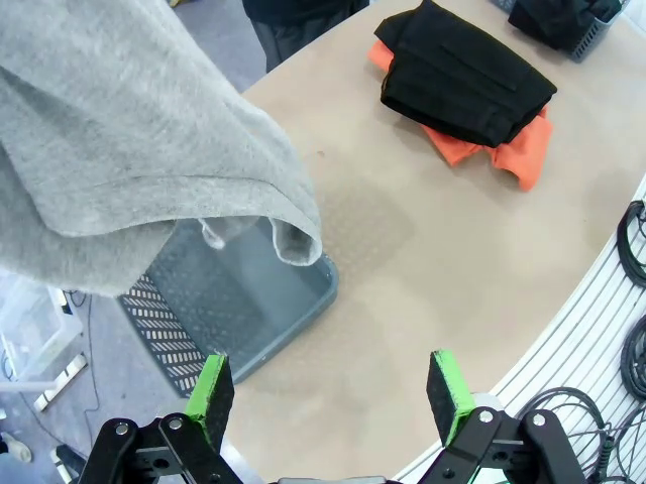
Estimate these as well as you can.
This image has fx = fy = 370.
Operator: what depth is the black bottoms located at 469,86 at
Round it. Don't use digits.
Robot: Seventeen inches.
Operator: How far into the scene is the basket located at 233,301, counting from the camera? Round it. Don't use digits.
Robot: Nineteen inches.
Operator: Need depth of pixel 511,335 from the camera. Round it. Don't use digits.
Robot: Seventeen inches.
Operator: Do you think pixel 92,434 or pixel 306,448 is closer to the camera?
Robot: Pixel 306,448.
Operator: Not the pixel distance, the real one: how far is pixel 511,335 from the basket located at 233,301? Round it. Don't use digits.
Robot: Fifteen inches.
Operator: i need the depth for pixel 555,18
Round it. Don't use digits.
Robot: Seventeen inches.
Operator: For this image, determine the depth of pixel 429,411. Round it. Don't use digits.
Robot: Seventeen inches.
